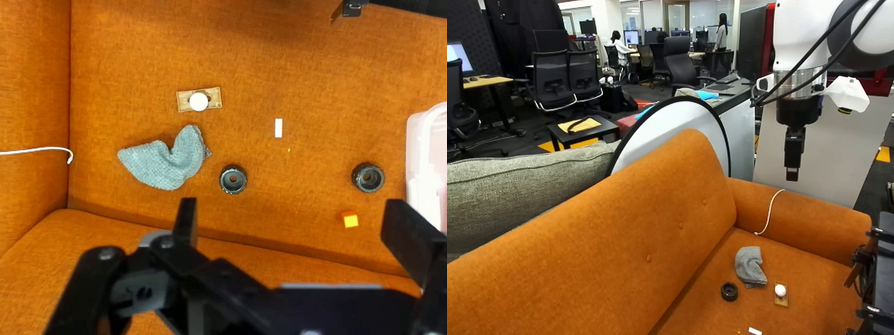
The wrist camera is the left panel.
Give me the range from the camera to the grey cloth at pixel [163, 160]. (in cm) The grey cloth at pixel [163, 160] sits about 68.7 centimeters away.
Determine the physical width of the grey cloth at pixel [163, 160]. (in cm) It's about 10.6 centimeters across.
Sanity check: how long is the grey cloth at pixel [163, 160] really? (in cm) Somewhere around 16.4 centimeters.
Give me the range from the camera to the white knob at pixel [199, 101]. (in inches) About 27.8 inches from the camera.
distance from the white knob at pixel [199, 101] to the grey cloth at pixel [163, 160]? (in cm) That's roughly 14.1 centimeters.
